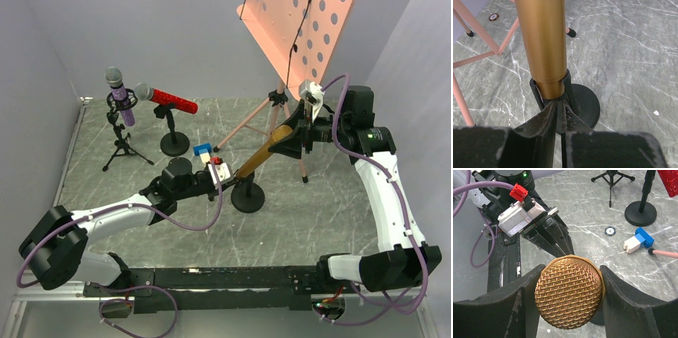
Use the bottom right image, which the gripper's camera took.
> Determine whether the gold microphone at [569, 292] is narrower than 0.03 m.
No
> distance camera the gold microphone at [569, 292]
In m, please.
0.099 m
